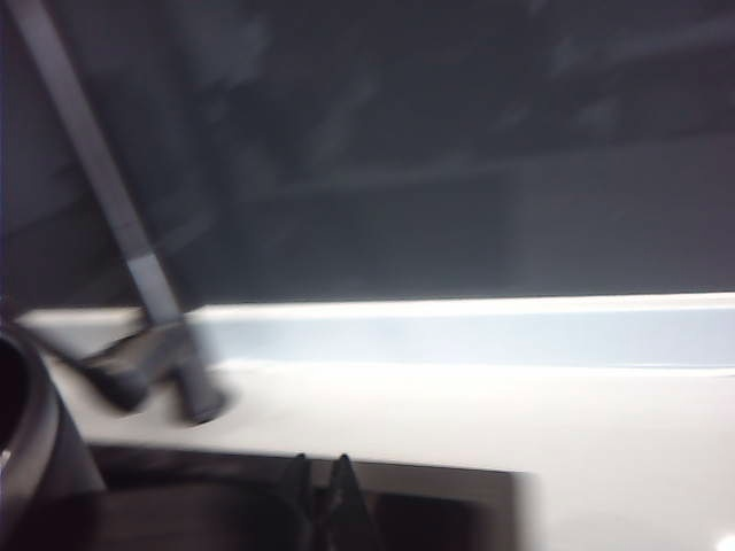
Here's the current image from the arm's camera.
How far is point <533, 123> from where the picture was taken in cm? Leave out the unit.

35.2

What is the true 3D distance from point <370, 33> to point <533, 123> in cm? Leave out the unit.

12.4

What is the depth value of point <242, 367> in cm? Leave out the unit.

48.0

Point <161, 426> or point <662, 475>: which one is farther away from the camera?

point <161, 426>

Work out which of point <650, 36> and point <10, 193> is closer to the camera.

point <650, 36>

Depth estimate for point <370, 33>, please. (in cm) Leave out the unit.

34.9

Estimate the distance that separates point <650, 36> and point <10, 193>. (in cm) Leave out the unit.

50.5

